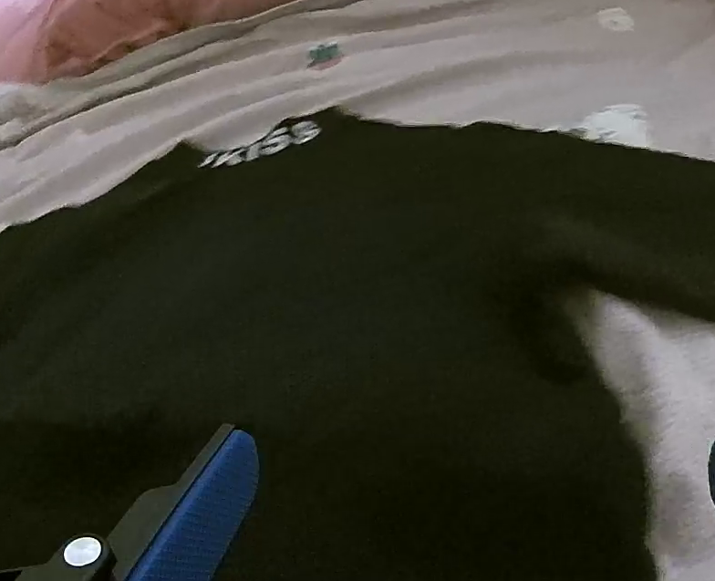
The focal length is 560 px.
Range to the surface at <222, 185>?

391 millimeters

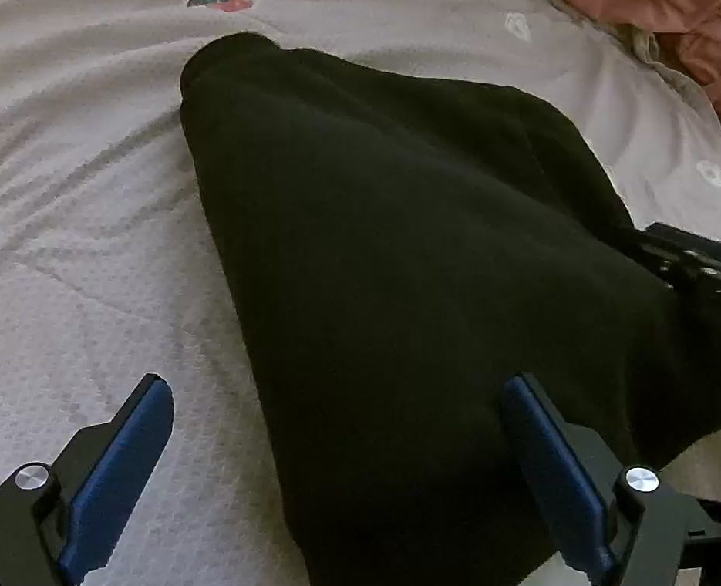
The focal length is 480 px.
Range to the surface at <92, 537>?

64 millimeters

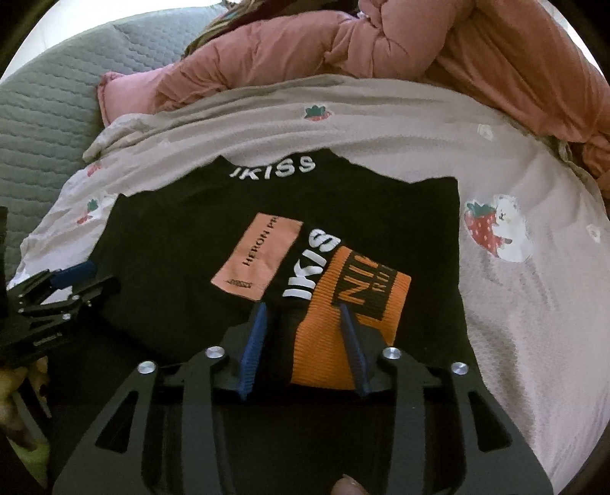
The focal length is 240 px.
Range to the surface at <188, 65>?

350 millimeters

